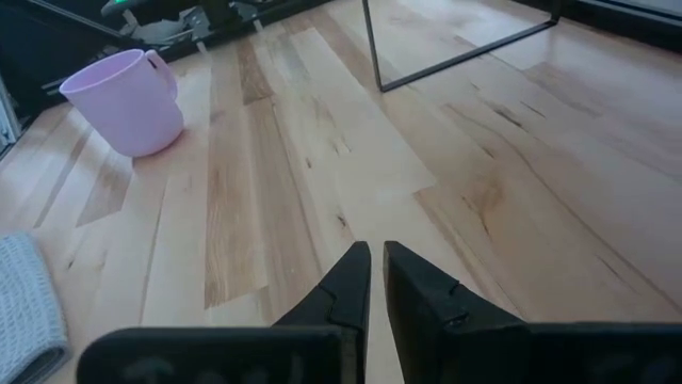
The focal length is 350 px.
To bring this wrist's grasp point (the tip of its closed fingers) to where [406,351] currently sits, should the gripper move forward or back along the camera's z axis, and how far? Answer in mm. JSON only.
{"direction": "back", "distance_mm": 22}

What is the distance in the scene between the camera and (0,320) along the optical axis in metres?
0.246

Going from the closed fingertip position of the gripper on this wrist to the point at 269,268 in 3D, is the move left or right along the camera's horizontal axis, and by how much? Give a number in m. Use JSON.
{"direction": "left", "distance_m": 0.059}

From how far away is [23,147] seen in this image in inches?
19.85

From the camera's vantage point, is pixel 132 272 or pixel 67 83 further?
pixel 67 83

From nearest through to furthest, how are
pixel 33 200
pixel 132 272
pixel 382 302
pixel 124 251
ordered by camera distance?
1. pixel 382 302
2. pixel 132 272
3. pixel 124 251
4. pixel 33 200

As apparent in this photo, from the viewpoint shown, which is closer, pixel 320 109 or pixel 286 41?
pixel 320 109

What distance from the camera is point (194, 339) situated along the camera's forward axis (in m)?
0.034

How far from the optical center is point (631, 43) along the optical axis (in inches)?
11.85

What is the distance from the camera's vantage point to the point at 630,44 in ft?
0.985

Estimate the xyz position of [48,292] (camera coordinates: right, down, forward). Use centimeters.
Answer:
(-21.3, 7.2, 24.8)

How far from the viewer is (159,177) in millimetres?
348

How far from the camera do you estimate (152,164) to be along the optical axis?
369 mm

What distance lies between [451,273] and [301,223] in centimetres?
11.0

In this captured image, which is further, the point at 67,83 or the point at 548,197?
the point at 67,83

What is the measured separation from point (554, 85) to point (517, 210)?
145 mm

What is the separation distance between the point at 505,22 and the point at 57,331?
497 millimetres

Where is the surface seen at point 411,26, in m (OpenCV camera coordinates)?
(0.092, -0.222, 0.455)

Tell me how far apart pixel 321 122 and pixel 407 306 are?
0.913 ft

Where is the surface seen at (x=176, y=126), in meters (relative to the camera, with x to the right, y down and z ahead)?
(-0.188, -0.077, 0.390)

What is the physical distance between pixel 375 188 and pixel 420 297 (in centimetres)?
18.3

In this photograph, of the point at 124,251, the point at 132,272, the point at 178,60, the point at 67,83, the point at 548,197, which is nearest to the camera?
the point at 548,197

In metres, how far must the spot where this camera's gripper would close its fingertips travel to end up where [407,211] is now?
0.128

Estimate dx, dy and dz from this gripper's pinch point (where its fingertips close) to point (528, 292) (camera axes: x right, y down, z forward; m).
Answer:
(0.084, 0.032, 0.065)

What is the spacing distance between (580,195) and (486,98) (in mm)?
126

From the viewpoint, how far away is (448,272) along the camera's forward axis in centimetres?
19.4

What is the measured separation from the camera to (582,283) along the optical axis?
17.0 cm
